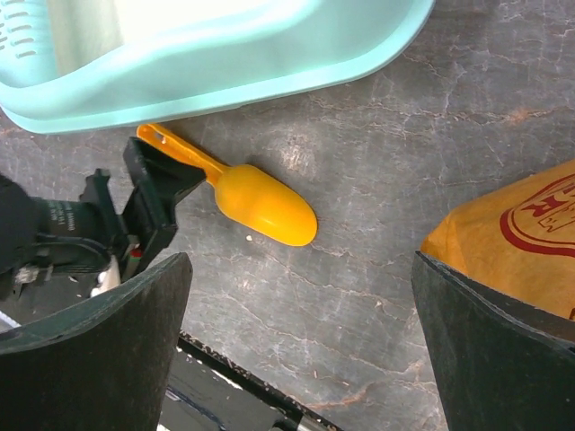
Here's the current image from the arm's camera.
The extra depth of the spot at pixel (50, 145) over the spot at pixel (473, 267) is 12 inches.
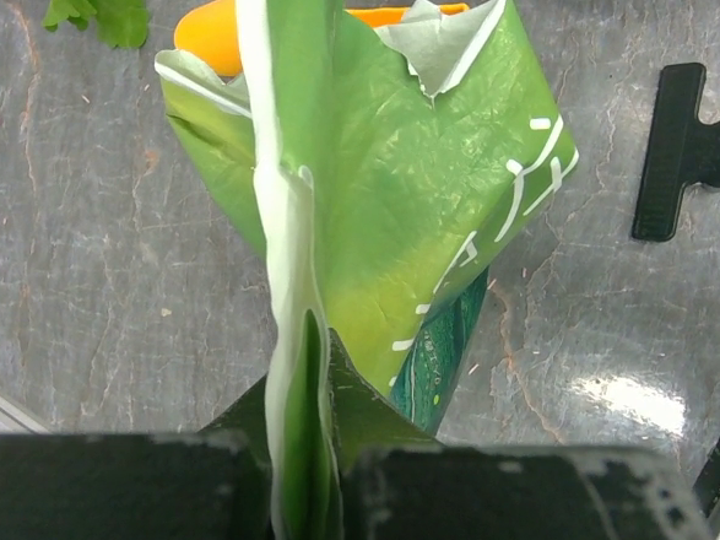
The extra depth of the spot at pixel (74, 262) over the spot at pixel (719, 184) is 6 inches.
